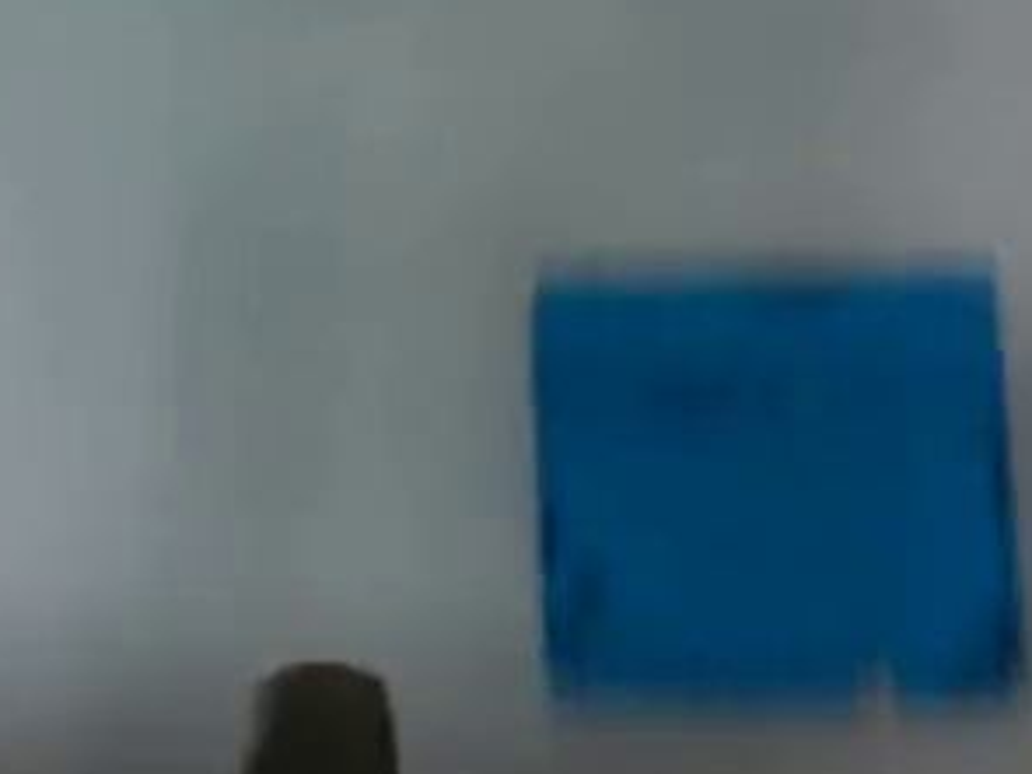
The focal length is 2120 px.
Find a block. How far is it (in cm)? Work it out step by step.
Position in the image: (774, 478)
Opposite edges: (536, 488), (1012, 488)
Size in the image = 1012 − 536 = 476 px
Real size ≈ 4.9 cm
Distance = focal length × real size / size in the image = 2120 × 4.9 / 476 = 21.8 cm
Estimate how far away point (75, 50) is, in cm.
32.6
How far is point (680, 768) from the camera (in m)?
0.283
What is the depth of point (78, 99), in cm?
32.5
